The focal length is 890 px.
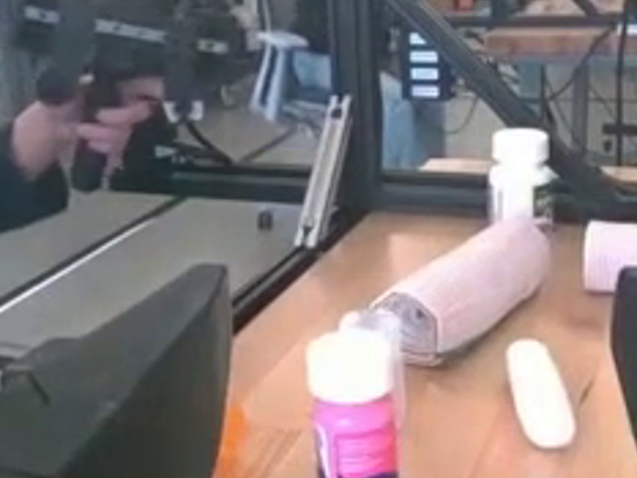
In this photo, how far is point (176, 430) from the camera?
0.09m

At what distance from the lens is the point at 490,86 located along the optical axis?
0.76 meters

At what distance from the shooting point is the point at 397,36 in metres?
0.80

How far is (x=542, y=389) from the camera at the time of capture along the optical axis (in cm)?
46.4

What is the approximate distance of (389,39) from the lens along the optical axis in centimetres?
80.0

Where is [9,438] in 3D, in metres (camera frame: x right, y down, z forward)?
(-0.022, 0.014, 0.066)

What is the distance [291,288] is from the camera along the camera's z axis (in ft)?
2.19

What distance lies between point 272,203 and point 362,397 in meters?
0.49

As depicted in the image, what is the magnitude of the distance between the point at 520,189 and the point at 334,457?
345 mm

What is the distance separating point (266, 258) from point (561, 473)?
349mm

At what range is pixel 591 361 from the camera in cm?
52.4

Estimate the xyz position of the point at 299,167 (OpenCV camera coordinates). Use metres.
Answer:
(-0.019, -0.072, 0.877)

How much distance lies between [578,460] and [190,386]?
15.14 inches

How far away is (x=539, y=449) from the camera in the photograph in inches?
17.47

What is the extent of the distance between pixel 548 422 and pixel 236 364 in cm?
19.7

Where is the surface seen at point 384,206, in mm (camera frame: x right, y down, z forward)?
(62, -32, 827)

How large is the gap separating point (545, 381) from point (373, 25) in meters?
0.42

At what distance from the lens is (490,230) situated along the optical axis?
0.61 m
